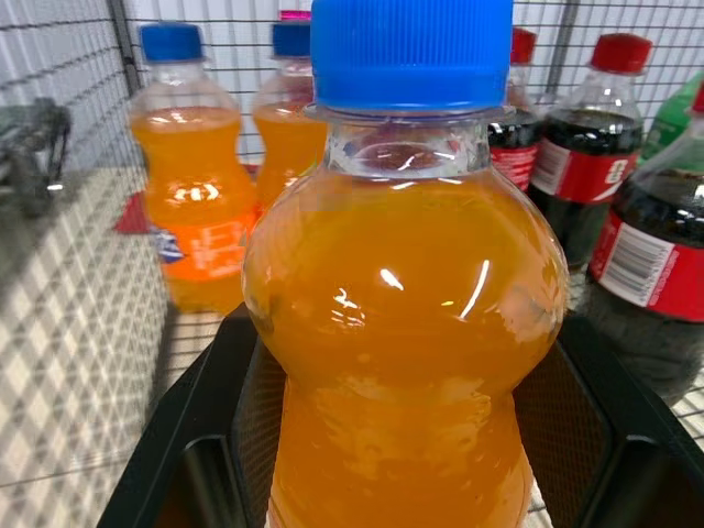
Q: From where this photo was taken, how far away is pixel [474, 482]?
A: Looks like 3.2 in.
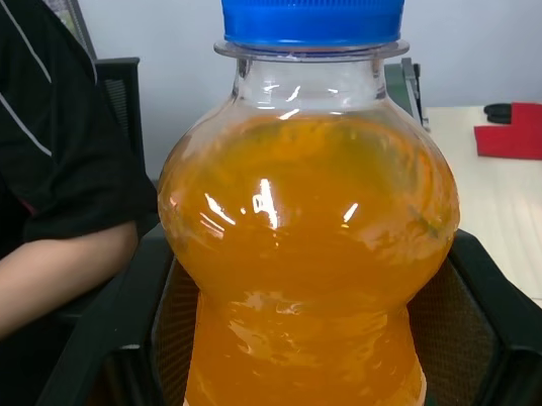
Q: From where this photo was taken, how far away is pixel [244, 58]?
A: Looks like 2.5 in.
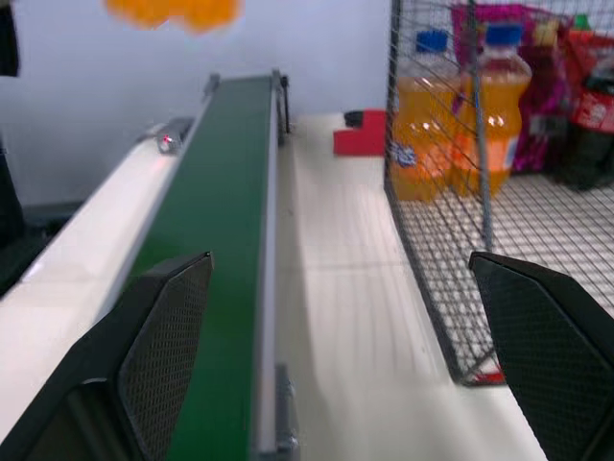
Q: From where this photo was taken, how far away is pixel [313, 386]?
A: Looks like 9.4 in.
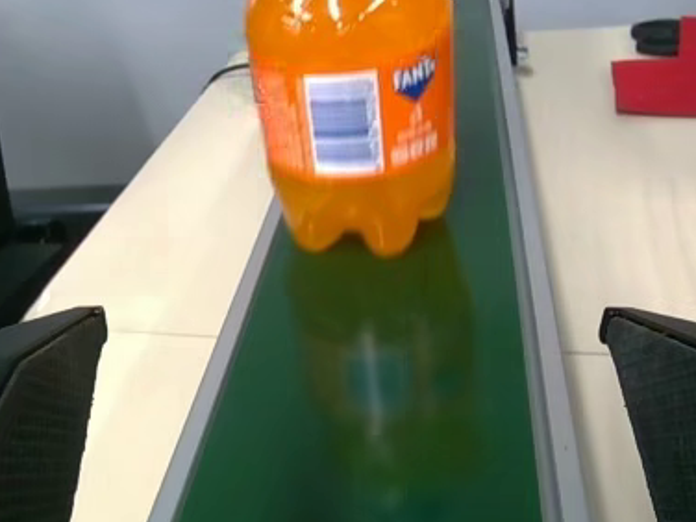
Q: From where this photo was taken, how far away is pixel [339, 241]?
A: Looks like 9.8 in.
